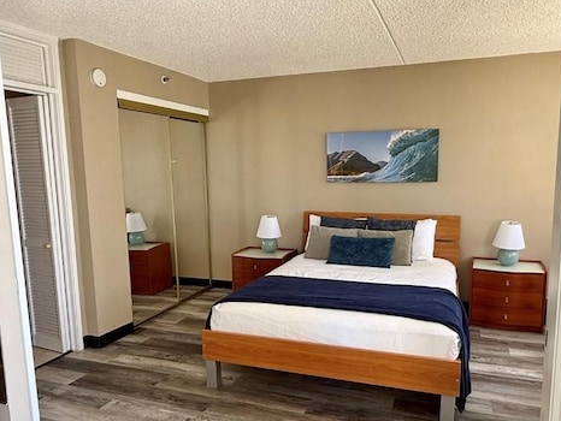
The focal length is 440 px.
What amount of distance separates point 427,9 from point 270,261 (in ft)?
9.10

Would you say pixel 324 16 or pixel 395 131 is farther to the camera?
pixel 395 131

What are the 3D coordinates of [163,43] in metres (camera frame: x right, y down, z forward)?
(-0.95, -1.34, 3.65)

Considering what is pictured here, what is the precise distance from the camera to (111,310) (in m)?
3.88

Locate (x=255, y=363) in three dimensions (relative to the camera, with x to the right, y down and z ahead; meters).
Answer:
(-0.16, 1.02, 2.83)

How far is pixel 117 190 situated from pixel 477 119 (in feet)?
11.4

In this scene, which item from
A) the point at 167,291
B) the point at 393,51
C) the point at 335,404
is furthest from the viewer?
the point at 167,291

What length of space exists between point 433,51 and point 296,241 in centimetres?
243

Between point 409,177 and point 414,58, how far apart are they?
3.73 ft

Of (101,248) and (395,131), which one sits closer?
(101,248)

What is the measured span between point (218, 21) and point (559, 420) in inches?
116

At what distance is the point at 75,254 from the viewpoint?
12.0 feet

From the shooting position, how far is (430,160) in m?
4.41

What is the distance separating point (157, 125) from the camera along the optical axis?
468 cm

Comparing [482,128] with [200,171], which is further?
[200,171]

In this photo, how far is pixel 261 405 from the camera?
2764mm

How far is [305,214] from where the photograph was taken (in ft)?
16.2

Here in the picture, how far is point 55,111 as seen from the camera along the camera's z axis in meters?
3.51

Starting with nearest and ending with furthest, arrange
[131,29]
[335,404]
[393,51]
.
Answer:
[335,404], [131,29], [393,51]

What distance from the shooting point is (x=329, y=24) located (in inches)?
125

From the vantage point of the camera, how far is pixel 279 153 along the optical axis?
5.05 metres

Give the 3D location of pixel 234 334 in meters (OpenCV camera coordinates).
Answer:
(-0.31, 0.84, 2.88)

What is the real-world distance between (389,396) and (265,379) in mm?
892
